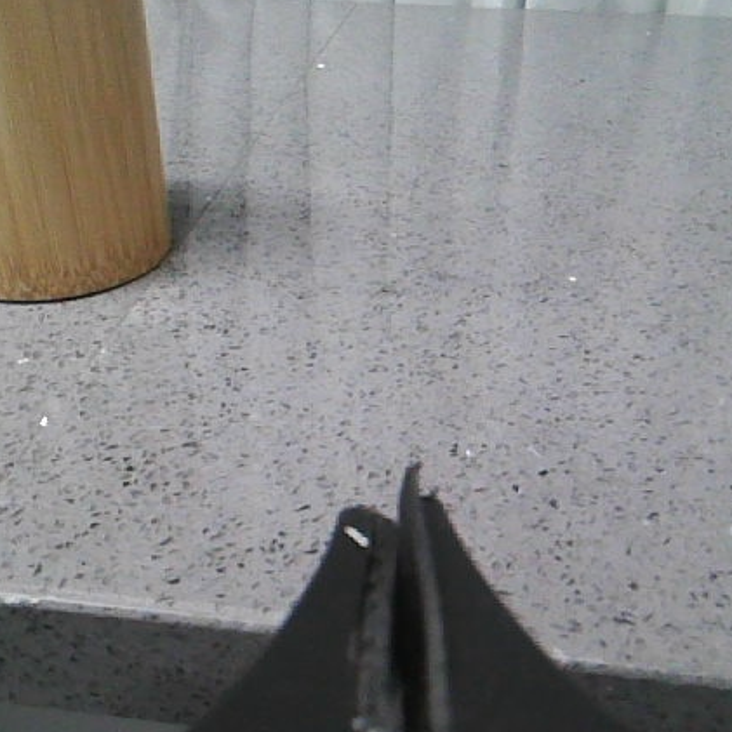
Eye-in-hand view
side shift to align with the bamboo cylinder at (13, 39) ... left by 4.2 in
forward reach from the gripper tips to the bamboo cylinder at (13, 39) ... 6.3 in
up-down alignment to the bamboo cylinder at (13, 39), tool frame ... up by 2.5 in
